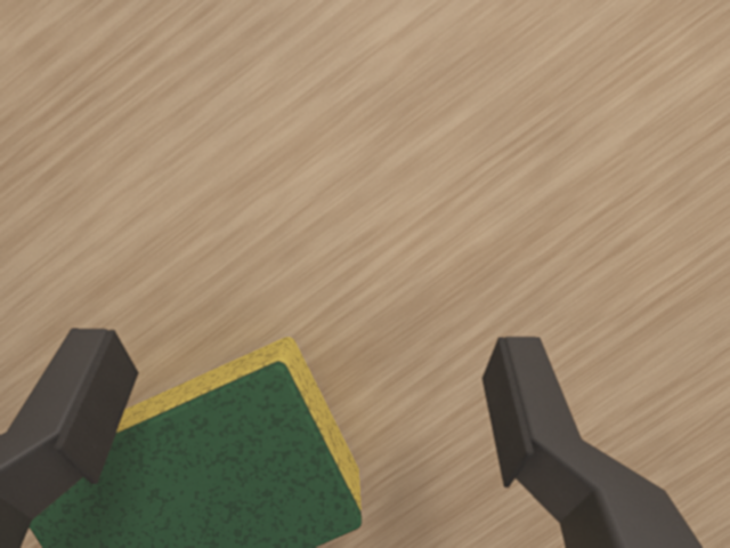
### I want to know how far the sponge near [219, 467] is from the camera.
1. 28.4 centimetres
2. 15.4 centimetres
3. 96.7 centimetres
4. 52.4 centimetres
2

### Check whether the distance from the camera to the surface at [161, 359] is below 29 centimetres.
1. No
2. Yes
2

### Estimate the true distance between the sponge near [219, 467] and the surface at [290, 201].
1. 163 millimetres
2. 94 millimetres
2

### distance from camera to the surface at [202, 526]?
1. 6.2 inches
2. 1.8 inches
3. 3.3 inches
1

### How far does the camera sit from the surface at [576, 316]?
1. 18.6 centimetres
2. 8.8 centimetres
1

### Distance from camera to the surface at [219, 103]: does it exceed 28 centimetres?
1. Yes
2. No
2

